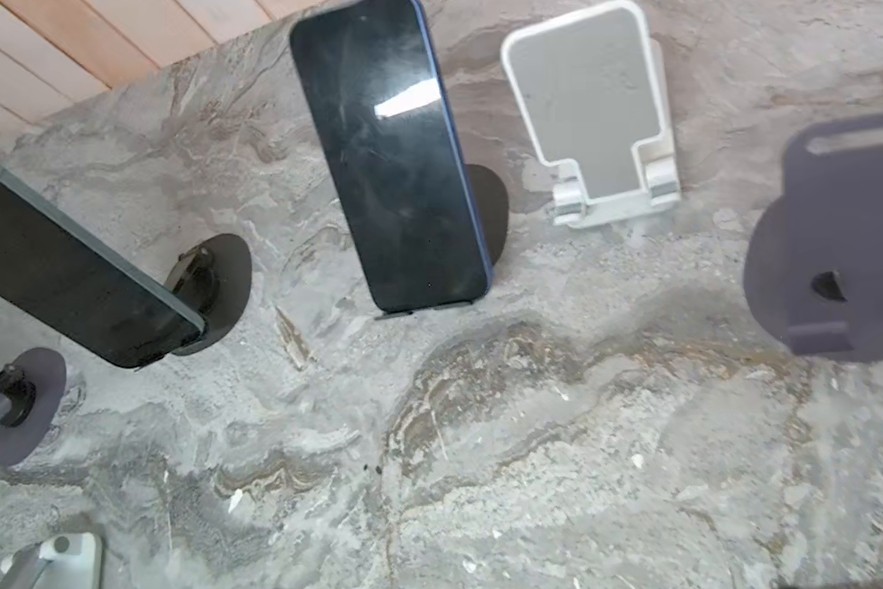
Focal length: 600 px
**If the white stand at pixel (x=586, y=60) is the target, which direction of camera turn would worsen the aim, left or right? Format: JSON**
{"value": "left"}

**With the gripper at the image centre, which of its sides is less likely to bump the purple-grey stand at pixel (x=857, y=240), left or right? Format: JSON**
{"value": "left"}

